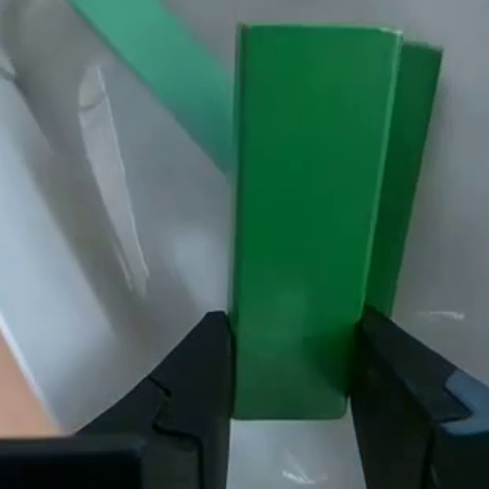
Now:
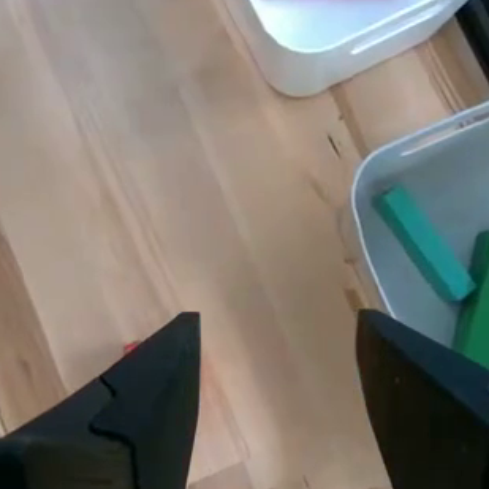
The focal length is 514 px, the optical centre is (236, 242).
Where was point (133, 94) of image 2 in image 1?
out of view
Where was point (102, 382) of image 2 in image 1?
on the gripper
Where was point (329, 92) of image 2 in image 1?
out of view
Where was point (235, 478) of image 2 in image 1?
out of view
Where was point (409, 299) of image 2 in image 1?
[175, 217]
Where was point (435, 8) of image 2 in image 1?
out of view
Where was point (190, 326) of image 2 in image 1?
on the gripper
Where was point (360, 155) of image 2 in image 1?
out of view
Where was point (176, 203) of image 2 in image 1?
out of view
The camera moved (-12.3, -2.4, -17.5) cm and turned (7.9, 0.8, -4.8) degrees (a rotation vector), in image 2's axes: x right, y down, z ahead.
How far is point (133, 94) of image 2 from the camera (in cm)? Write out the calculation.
In image 1: out of view, so can't triangulate
Estimated depth ~ 33.0 cm
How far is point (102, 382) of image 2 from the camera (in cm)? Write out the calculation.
In image 1: it moves with the camera, so can't triangulate
Estimated depth ~ 7.3 cm
